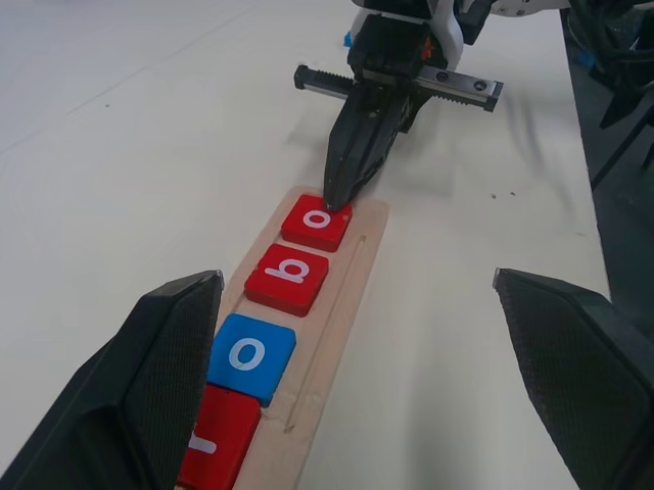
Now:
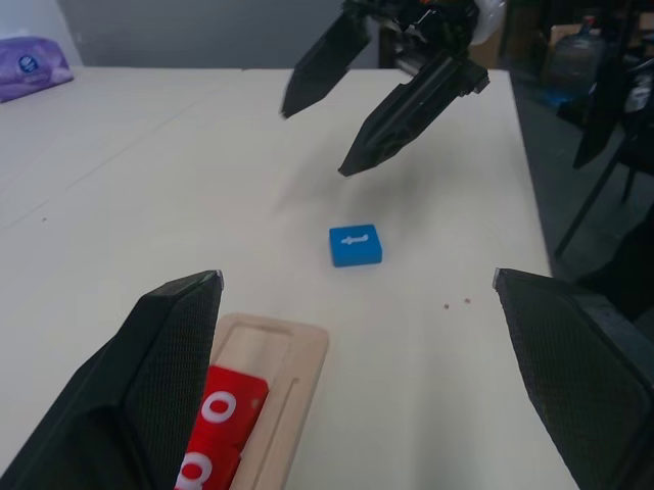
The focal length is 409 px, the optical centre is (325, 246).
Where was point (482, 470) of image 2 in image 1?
hidden
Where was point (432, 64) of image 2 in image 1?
moved
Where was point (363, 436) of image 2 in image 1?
[421, 284]
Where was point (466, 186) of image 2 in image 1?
[512, 106]
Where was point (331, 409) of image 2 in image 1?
[393, 265]
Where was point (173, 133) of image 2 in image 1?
[222, 40]
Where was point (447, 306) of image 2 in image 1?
[493, 199]
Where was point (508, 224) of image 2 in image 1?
[551, 140]
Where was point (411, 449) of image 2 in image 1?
[462, 296]
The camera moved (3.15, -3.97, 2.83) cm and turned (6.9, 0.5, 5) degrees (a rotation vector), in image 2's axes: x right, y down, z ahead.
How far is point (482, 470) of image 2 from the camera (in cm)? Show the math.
Match in image 1: hidden, so can't triangulate
Estimated depth ≈ 15.1 cm
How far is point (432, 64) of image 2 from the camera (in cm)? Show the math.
Match in image 1: it moved, so can't triangulate
Estimated depth ≈ 21.2 cm
